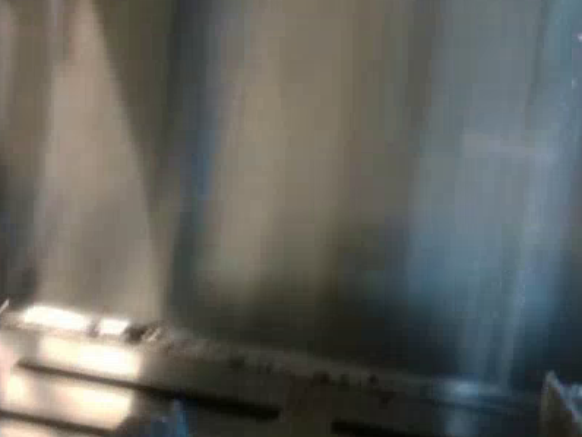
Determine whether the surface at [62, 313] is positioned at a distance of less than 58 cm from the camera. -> Yes.
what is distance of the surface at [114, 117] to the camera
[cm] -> About 21.3 cm from the camera.
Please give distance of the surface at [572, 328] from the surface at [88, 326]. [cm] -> 12.3 cm or so.
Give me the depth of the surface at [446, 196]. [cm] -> The camera is 20.5 cm from the surface at [446, 196].
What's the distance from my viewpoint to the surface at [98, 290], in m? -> 0.235 m or so.
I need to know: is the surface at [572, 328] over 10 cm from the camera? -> Yes.
